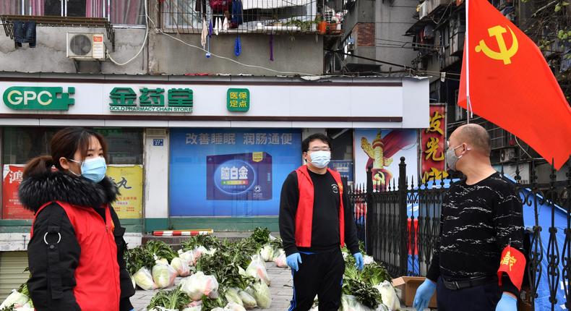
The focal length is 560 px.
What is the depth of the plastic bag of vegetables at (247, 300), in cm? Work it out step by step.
Edges: (243, 290), (252, 308)
Actual size ≈ 24.4 cm
Apparent size = √((252 − 243)² + (308 − 290)²) = 20 px
Depth = focal length × actual size ÷ apparent size = 560 × 24.4 ÷ 20 = 683.2 cm
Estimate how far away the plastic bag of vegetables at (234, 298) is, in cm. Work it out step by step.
Edges: (234, 288), (241, 306)
Actual size ≈ 22.6 cm
Apparent size = √((241 − 234)² + (306 − 288)²) = 19 px
Depth = focal length × actual size ÷ apparent size = 560 × 22.6 ÷ 19 = 666.1 cm
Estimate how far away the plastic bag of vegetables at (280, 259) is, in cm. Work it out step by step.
Edges: (280, 249), (280, 267)
Actual size ≈ 33.9 cm
Apparent size = 267 − 249 = 18 px
Depth = focal length × actual size ÷ apparent size = 560 × 33.9 ÷ 18 = 1054.7 cm
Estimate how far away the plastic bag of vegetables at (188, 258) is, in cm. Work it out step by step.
Edges: (178, 256), (196, 256)
Actual size ≈ 30.3 cm
Apparent size = 196 − 178 = 18 px
Depth = focal length × actual size ÷ apparent size = 560 × 30.3 ÷ 18 = 942.7 cm
